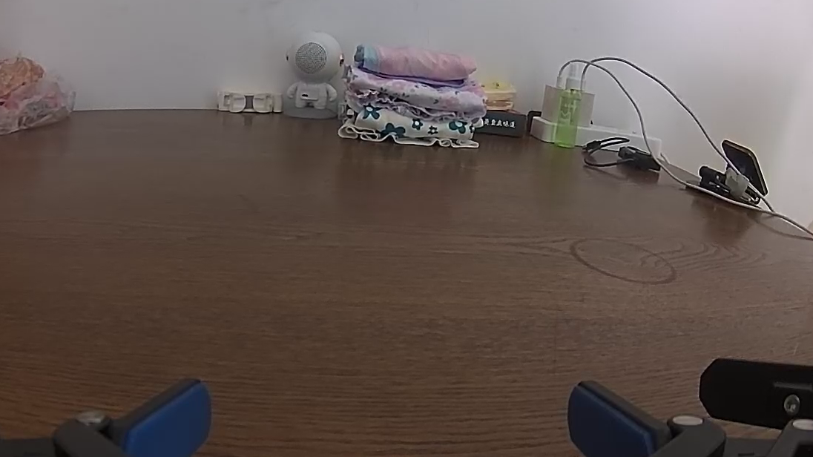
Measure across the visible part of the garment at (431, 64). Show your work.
True size: about 14.9 cm
Edge pixels: (354, 56), (475, 69)
Size in pixels = sqrt((475 - 354)^2 + (69 - 56)^2) = 122 px
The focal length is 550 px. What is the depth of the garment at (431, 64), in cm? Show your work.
Distance = focal length * true size / size in pixels = 550 * 14.9 / 122 = 67.2 cm
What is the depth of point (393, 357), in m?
0.226
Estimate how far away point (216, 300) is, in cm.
25.5
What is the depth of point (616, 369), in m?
0.229
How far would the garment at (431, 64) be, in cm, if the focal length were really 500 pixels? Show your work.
Distance = focal length * true size / size in pixels = 500 * 14.9 / 122 = 61.1 cm
